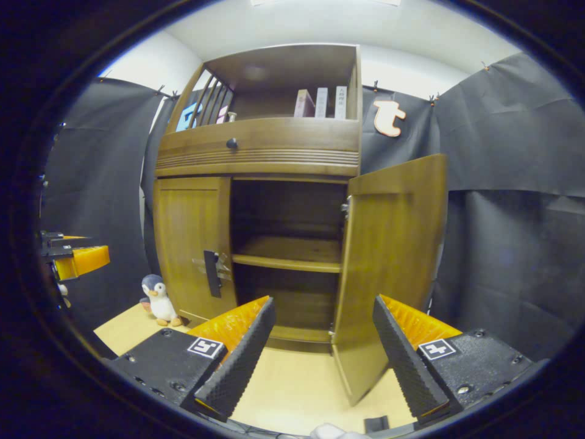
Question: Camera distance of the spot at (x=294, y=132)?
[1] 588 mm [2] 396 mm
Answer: 2

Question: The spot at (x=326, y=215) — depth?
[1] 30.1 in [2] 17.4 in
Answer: 1

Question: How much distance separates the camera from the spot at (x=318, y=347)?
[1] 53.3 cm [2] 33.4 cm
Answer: 1

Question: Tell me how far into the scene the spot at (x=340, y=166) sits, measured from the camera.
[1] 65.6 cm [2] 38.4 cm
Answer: 2

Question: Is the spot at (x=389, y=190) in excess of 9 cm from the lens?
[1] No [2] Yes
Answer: 2

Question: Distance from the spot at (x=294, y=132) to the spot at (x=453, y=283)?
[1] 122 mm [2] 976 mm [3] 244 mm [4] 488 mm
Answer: 2

